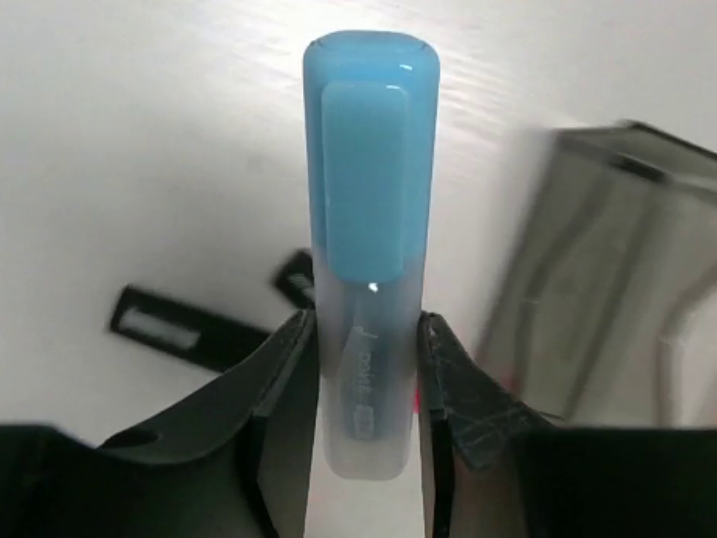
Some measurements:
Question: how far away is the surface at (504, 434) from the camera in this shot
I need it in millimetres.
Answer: 76 millimetres

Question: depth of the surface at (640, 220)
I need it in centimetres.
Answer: 31.4 centimetres

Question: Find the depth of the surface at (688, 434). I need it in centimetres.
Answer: 3.3 centimetres

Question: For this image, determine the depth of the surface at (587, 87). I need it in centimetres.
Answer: 29.5 centimetres

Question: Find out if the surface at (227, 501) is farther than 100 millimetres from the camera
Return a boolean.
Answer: false

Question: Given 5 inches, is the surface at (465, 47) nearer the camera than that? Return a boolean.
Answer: false

